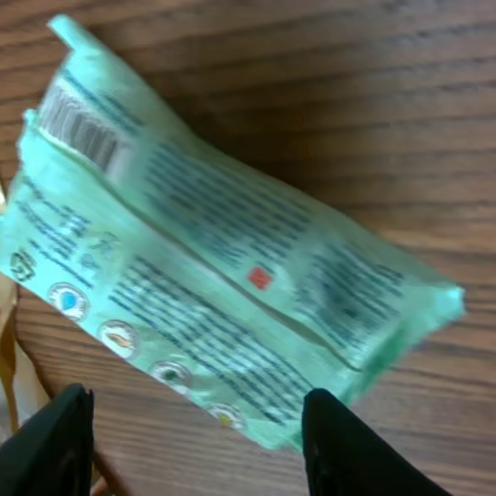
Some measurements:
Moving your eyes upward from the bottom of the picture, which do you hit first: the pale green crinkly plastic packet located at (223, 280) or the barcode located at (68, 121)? the pale green crinkly plastic packet
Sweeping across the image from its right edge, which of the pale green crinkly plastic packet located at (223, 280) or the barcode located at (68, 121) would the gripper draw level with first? the pale green crinkly plastic packet
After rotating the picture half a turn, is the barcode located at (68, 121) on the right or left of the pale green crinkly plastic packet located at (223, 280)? right
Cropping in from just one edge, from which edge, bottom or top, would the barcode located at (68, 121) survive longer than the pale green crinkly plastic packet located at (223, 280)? bottom
